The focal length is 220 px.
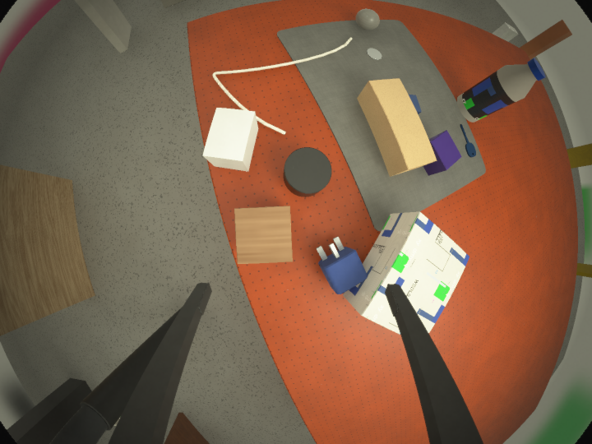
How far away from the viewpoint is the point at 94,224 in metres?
0.839

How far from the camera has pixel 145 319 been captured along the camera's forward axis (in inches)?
34.08

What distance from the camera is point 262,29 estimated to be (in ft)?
0.819

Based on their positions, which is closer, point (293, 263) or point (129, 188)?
point (293, 263)

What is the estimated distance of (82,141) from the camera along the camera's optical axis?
82.3 cm

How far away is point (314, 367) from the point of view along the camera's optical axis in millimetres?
256

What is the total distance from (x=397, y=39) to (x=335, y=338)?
0.488 m

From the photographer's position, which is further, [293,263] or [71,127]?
[71,127]

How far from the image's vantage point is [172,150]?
0.881 metres

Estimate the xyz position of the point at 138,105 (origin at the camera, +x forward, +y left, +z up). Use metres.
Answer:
(0.859, 0.840, 0.620)

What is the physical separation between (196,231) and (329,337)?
80.0 centimetres

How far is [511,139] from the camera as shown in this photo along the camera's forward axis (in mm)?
293

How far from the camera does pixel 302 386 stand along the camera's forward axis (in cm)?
25.5

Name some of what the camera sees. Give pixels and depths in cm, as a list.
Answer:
- cube (263, 234): 20.0 cm
- block (231, 139): 20.3 cm
- cylinder (307, 172): 22.2 cm
- box (395, 126): 21.5 cm
- plug (341, 267): 21.9 cm

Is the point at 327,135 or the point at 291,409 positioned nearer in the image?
the point at 327,135

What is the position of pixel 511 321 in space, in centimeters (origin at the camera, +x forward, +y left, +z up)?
(29.5, -49.0, -22.5)

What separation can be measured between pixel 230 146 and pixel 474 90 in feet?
1.231

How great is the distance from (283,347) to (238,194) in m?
0.199
